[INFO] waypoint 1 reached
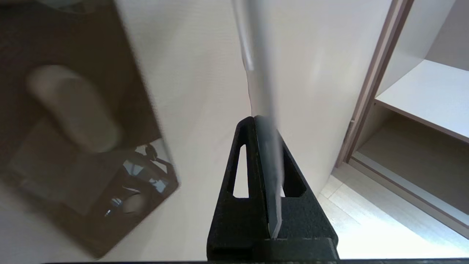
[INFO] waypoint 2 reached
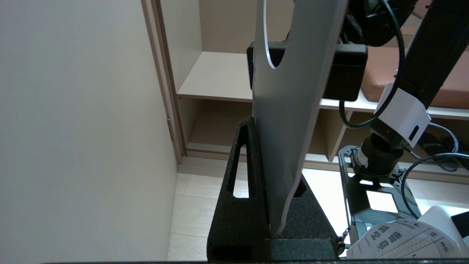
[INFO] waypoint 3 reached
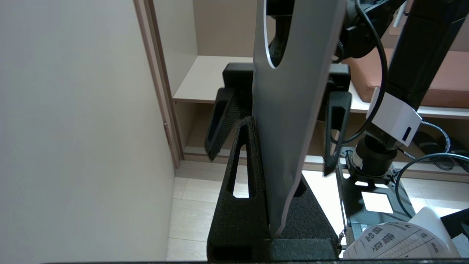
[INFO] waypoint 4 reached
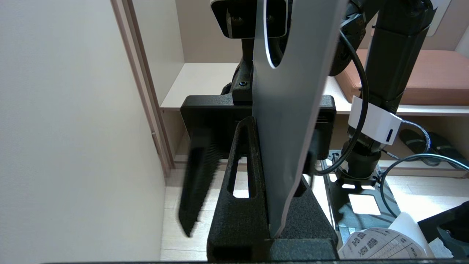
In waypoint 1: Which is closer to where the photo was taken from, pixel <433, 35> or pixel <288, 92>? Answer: pixel <288, 92>
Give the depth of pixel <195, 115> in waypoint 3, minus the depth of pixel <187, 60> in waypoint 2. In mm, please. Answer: 343mm
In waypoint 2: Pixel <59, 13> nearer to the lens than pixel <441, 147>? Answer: yep
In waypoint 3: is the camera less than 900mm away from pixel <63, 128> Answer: yep
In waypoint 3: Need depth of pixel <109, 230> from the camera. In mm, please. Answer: 483mm
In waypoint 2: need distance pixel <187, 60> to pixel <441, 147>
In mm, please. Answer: 1351mm
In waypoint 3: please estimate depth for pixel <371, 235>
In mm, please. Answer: 363mm
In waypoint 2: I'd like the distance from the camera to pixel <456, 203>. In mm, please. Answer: 1094mm
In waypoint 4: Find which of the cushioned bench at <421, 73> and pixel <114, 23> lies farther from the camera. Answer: the cushioned bench at <421, 73>
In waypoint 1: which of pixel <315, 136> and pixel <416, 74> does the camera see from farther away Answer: pixel <416, 74>
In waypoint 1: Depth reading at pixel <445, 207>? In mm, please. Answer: 967mm
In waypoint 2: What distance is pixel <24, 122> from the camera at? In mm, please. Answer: 286mm
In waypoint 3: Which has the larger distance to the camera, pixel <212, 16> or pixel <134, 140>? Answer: pixel <212, 16>
